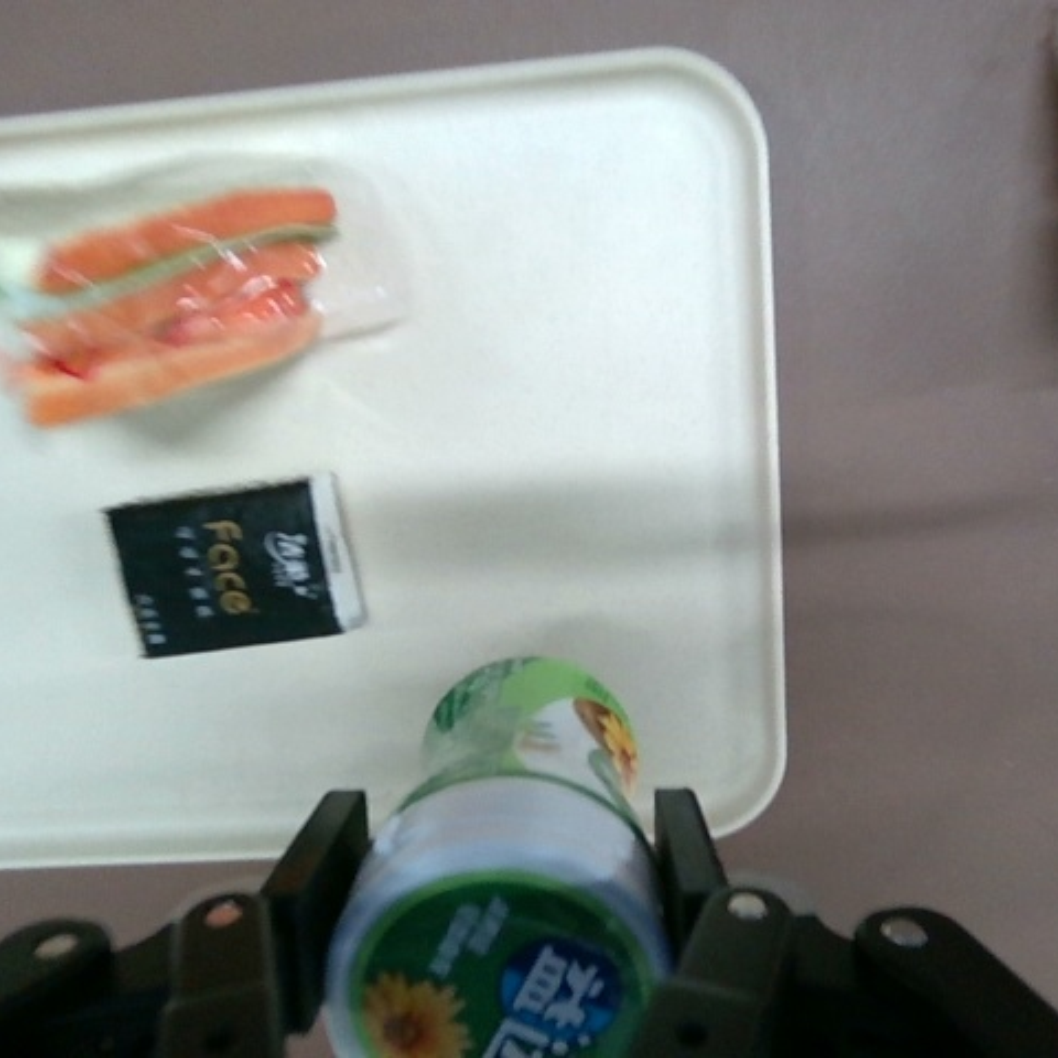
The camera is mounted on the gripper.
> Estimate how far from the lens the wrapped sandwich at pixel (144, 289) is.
22.9 cm, roughly.
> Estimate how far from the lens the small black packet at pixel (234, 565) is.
28.1 cm, roughly.
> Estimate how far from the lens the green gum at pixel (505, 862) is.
11.9 cm, roughly.
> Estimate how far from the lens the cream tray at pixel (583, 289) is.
28.3 cm, roughly.
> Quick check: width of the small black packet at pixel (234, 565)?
I'd estimate 5.2 cm.
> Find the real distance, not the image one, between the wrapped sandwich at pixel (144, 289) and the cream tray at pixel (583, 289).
That's roughly 13.3 cm.
